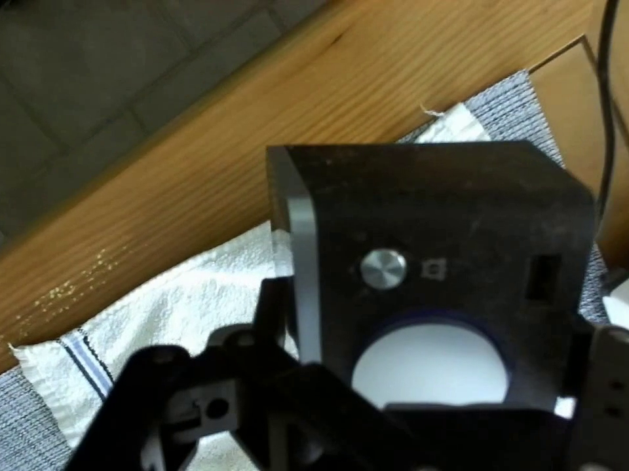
nearest to cam (the spot at pixel (451, 127)|the spot at pixel (510, 266)):
spot at pixel (510, 266)
front-most of the spot at pixel (217, 132), the spot at pixel (384, 378):
spot at pixel (384, 378)
the spot at pixel (510, 266) / the spot at pixel (384, 378) distance (m):
0.043
closer to camera (the spot at pixel (125, 352) vs the spot at pixel (572, 446)):
spot at pixel (572, 446)
the spot at pixel (190, 303) camera depth (m):
0.288
line length the spot at pixel (125, 352) to the spot at pixel (451, 127) (m):
0.234
